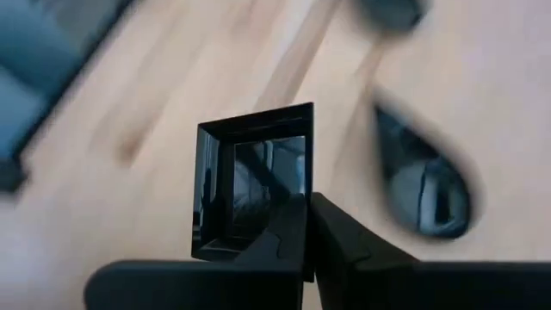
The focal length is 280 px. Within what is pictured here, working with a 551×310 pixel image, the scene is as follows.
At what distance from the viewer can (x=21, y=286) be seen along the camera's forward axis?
0.612 ft

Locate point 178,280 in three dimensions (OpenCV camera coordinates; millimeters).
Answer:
(-12, 15, 35)

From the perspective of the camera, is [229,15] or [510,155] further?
[229,15]

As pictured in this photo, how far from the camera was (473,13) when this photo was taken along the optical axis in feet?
0.678

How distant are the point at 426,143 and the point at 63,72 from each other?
298mm

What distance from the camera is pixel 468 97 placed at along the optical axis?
0.186 meters

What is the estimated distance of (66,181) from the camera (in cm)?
20.8

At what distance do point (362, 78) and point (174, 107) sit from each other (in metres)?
0.144

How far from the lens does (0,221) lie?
205mm

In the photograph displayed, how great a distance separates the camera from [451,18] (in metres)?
0.208

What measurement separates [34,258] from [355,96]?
0.251 m

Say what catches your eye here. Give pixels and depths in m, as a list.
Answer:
- square plate (252, 182): 0.128 m

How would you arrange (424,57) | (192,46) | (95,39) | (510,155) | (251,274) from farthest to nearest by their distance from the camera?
(95,39) → (192,46) → (424,57) → (510,155) → (251,274)

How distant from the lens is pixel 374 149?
167mm

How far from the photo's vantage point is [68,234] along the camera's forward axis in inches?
7.63

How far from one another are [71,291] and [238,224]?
139mm

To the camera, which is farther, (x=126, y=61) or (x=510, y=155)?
(x=126, y=61)

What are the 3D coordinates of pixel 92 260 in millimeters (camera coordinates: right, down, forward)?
(-123, 69, 185)
